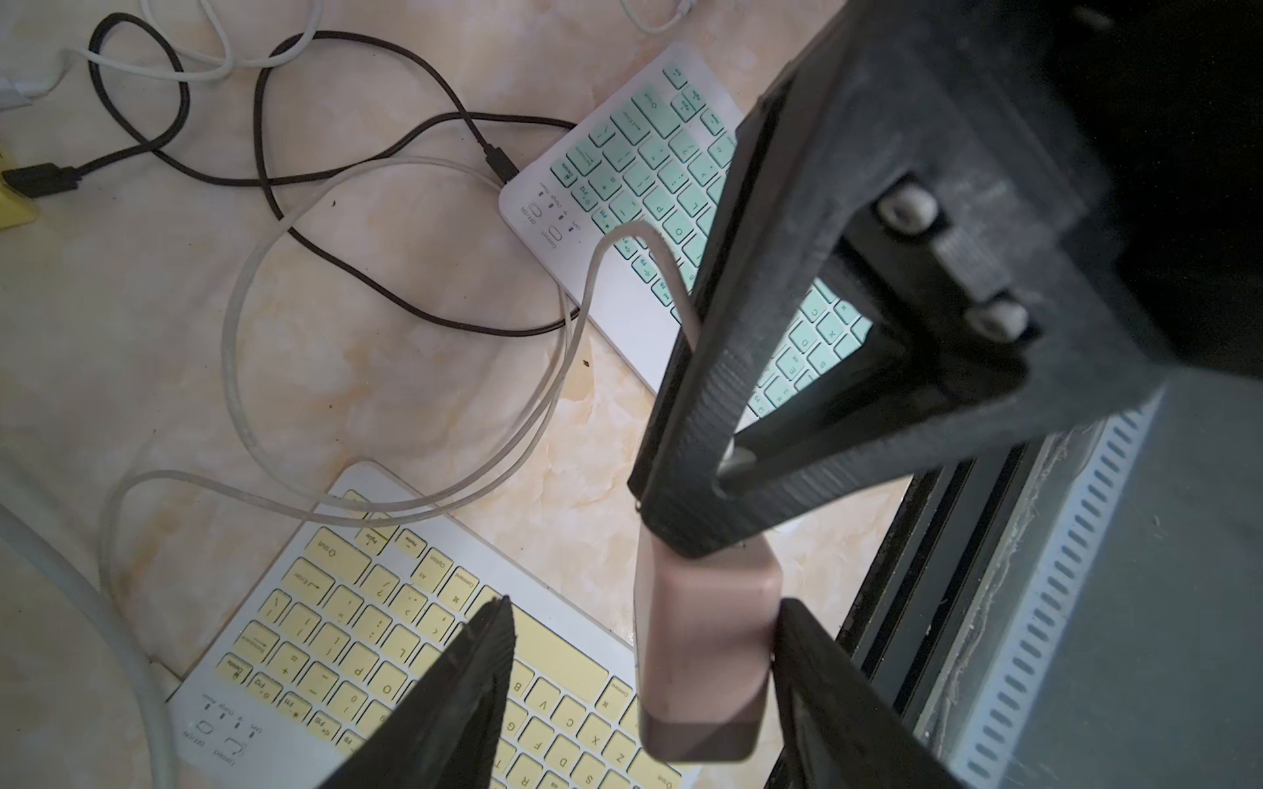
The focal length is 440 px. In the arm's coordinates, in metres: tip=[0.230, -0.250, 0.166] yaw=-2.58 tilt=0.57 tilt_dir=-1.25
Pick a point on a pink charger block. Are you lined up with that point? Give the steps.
Pink charger block: pixel (704, 656)
Spot straight below the gripper: (637, 627)
Offset right in the picture ≈ 0.011 m
Offset up in the picture ≈ -0.001 m
Picture right, in the arm's axes = (cos(yaw), sin(yaw)) = (cos(-2.58), sin(-2.58)) = (-0.846, -0.533)
Picture up, in the arm's axes = (-sin(yaw), cos(yaw)) = (0.533, -0.846)
Move = offset right * picture right + offset up * picture up = 0.011 * (-0.846, -0.533) + (-0.001) * (0.533, -0.846) = (-0.010, -0.005) m
New position = tip + move = (0.230, -0.250) + (-0.010, -0.005) = (0.220, -0.255) m
Distance to move = sqrt((-0.010)^2 + (-0.005)^2) = 0.011 m
Lined up (within 0.02 m)? 0.011 < 0.02, so yes
